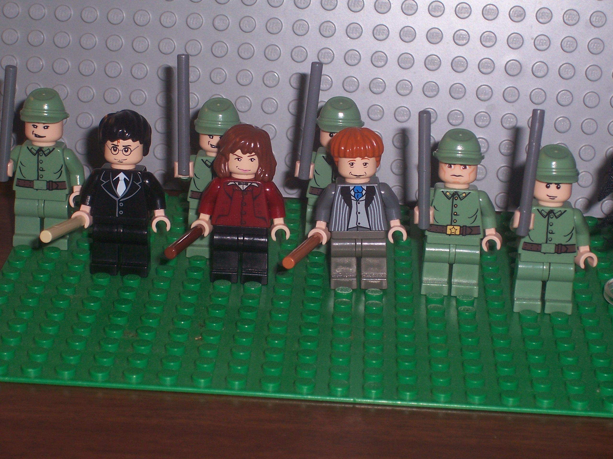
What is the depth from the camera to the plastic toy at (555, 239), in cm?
46.5
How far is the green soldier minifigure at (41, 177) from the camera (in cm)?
49.0
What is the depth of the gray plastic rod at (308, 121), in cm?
48.3
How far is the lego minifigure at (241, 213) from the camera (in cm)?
47.7
